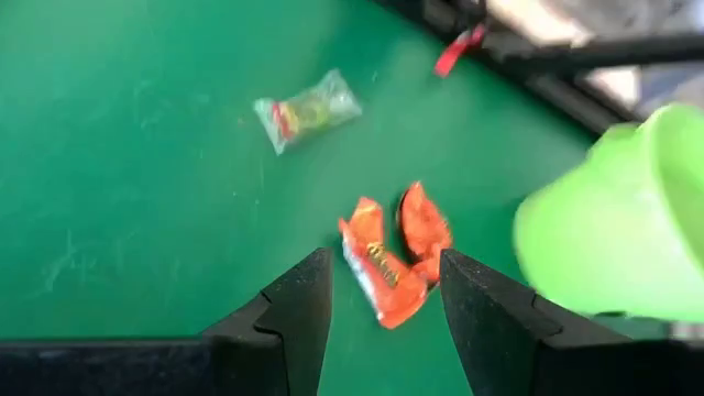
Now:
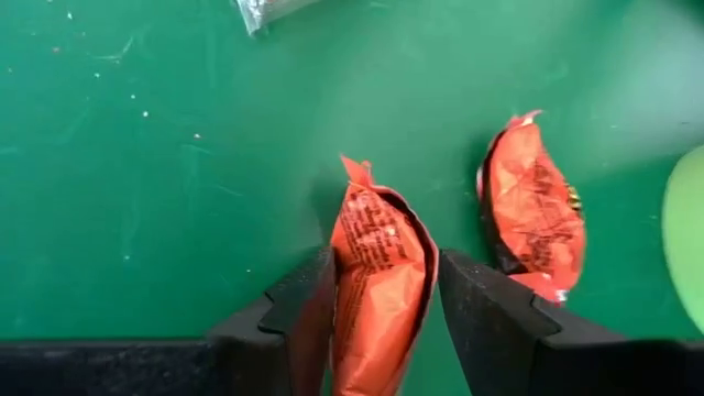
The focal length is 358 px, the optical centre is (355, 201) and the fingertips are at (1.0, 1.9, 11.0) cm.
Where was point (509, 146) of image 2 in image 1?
[410, 198]
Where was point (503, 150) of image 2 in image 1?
[407, 200]
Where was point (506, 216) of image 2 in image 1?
[410, 234]
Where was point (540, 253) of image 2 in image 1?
[428, 251]
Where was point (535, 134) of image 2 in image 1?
[420, 191]
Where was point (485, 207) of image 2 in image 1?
[400, 230]
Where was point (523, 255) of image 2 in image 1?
[420, 253]
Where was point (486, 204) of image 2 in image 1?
[401, 228]
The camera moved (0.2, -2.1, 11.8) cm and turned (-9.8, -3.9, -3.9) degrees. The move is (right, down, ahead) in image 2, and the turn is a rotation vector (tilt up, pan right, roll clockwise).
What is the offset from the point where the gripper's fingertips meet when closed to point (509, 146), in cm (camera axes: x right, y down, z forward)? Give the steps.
Match in image 1: (410, 198)
Lens distortion: small
Corrected for the turn = (410, 198) rotated by (9.8, 3.9, 3.9) degrees = (439, 140)
Parallax in x = 439 - 509 = -70 px
Pixels from centre = 439 - 355 = 84 px
Depth = (focal length * move right - pixels from centre * move ahead) / parallax = (358 * 0.2 - 84 * 11.8) / (-70) = (71.6 - 991.2) / (-70) = -919.6 / (-70) = 13.1 cm
Right of the camera = (x - centre x) * depth / focal length = (509 - 355) * 13.1 / 358 = 5.6 cm
Down from the camera = (y - centre y) * depth / focal length = (146 - 201) * 13.1 / 358 = -2.0 cm
Offset = (right, down, depth) - fingertips = (5.6, -2.0, 13.1) - (1.0, 1.9, 11.0) = (4.6, -3.9, 2.1) cm
Would closing now pinch that exact spot? no
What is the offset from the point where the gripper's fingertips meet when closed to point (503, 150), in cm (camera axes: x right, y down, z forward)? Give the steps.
Match in image 1: (407, 200)
Lens distortion: small
Corrected for the turn = (407, 200) rotated by (9.8, 3.9, 3.9) degrees = (435, 142)
Parallax in x = 435 - 503 = -68 px
Pixels from centre = 435 - 355 = 80 px
Depth = (focal length * move right - pixels from centre * move ahead) / parallax = (358 * 0.2 - 80 * 11.8) / (-68) = (71.6 - 944) / (-68) = -872.4 / (-68) = 12.8 cm
Right of the camera = (x - centre x) * depth / focal length = (503 - 355) * 12.8 / 358 = 5.3 cm
Down from the camera = (y - centre y) * depth / focal length = (150 - 201) * 12.8 / 358 = -1.8 cm
Offset = (right, down, depth) - fingertips = (5.3, -1.8, 12.8) - (1.0, 1.9, 11.0) = (4.3, -3.7, 1.8) cm
Would closing now pinch that exact spot? no
